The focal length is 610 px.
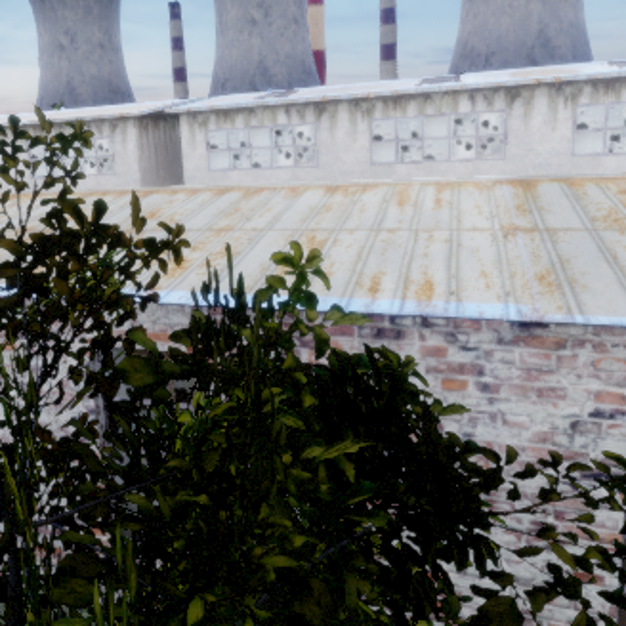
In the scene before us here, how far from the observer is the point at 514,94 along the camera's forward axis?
26356 mm

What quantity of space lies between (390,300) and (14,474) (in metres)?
4.31

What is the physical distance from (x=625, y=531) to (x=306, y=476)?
128 cm

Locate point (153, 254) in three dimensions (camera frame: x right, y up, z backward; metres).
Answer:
(-1.01, 0.37, -3.71)

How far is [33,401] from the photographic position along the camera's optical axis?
8.52 feet

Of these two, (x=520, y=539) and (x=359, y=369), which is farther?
(x=520, y=539)

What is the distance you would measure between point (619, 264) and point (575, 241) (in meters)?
0.91

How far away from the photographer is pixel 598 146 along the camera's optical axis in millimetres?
41168

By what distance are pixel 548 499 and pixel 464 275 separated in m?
5.06

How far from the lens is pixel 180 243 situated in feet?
12.6

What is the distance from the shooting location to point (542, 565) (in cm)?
752

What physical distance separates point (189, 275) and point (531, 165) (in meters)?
22.5

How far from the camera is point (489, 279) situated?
747 centimetres

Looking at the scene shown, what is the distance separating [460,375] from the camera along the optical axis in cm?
704

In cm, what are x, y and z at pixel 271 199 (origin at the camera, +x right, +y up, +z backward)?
(-84, 225, -1179)

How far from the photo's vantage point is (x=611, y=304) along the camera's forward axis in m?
6.72

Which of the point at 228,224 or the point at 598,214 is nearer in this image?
the point at 598,214

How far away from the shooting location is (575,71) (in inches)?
1075

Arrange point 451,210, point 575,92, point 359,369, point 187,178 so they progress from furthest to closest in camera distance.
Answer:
point 187,178, point 575,92, point 451,210, point 359,369

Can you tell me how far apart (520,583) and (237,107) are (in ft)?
83.6

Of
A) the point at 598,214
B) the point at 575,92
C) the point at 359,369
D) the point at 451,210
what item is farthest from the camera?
the point at 575,92

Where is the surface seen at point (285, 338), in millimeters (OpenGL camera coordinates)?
(-144, -108, -2859)

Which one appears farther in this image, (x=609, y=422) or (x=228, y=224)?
(x=228, y=224)
